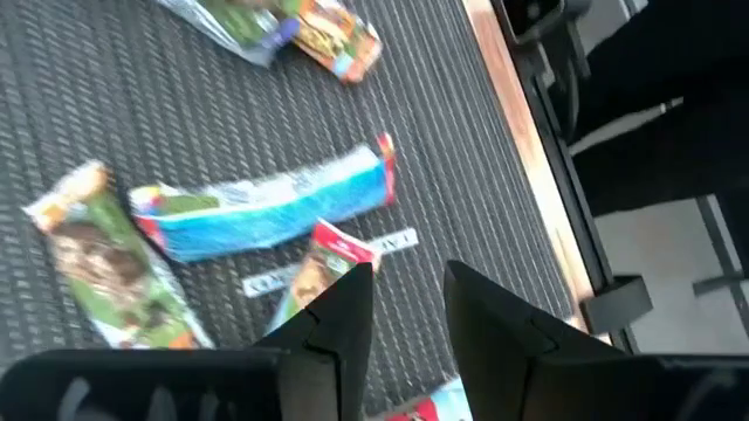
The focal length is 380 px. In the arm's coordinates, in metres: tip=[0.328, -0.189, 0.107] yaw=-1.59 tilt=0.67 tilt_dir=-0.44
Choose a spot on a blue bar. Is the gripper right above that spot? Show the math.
Blue bar: at (263, 211)
Spot straight below the gripper: (336, 296)
Offset right in the image ≈ -0.042 m
Offset up in the image ≈ 0.039 m
Image right, in the arm's axes = (cos(yaw), sin(yaw)) = (cos(-1.59), sin(-1.59)) = (-0.019, -1.000)
Image up, in the arm's axes = (-sin(yaw), cos(yaw)) = (1.000, -0.019)
Move = offset right · image right + offset up · image up = -0.042 · (-0.019, -1.000) + 0.039 · (1.000, -0.019) = (0.040, 0.041) m
Goal = tip + move = (0.328, -0.189) + (0.040, 0.041) = (0.368, -0.148) m
Length of the move = √(0.040² + 0.041²) = 0.057 m
Lined up (within 0.02 m)? 0.057 ≥ 0.02, so no
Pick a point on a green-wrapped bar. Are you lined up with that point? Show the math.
Green-wrapped bar: at (111, 271)
Spot straight below the gripper: (336, 296)
Offset right in the image ≈ -0.103 m
Offset up in the image ≈ 0.008 m
Image right, in the arm's axes = (cos(yaw), sin(yaw)) = (cos(-1.59), sin(-1.59)) = (-0.019, -1.000)
Image up, in the arm's axes = (-sin(yaw), cos(yaw)) = (1.000, -0.019)
Move = offset right · image right + offset up · image up = -0.103 · (-0.019, -1.000) + 0.008 · (1.000, -0.019) = (0.010, 0.103) m
Goal = tip + move = (0.328, -0.189) + (0.010, 0.103) = (0.338, -0.086) m
Length of the move = √(0.010² + 0.103²) = 0.103 m
Lined up (within 0.02 m)? 0.103 ≥ 0.02, so no
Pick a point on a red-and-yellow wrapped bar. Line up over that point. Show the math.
Red-and-yellow wrapped bar: at (322, 268)
Spot straight below the gripper: (336, 296)
Offset right in the image ≈ -0.012 m
Offset up in the image ≈ 0.013 m
Image right, in the arm's axes = (cos(yaw), sin(yaw)) = (cos(-1.59), sin(-1.59)) = (-0.019, -1.000)
Image up, in the arm's axes = (-sin(yaw), cos(yaw)) = (1.000, -0.019)
Move = offset right · image right + offset up · image up = -0.012 · (-0.019, -1.000) + 0.013 · (1.000, -0.019) = (0.013, 0.012) m
Goal = tip + move = (0.328, -0.189) + (0.013, 0.012) = (0.341, -0.177) m
Length of the move = √(0.013² + 0.012²) = 0.018 m
Already lined up (within 0.02 m)? 0.018 < 0.02, so yes
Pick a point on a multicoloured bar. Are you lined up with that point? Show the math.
Multicoloured bar: at (297, 27)
Spot straight below the gripper: (336, 296)
Offset right in the image ≈ -0.032 m
Offset up in the image ≈ 0.149 m
Image right, in the arm's axes = (cos(yaw), sin(yaw)) = (cos(-1.59), sin(-1.59)) = (-0.019, -1.000)
Image up, in the arm's axes = (-sin(yaw), cos(yaw)) = (1.000, -0.019)
Move = offset right · image right + offset up · image up = -0.032 · (-0.019, -1.000) + 0.149 · (1.000, -0.019) = (0.150, 0.029) m
Goal = tip + move = (0.328, -0.189) + (0.150, 0.029) = (0.478, -0.160) m
Length of the move = √(0.150² + 0.029²) = 0.153 m
Lined up (within 0.02 m)? 0.153 ≥ 0.02, so no
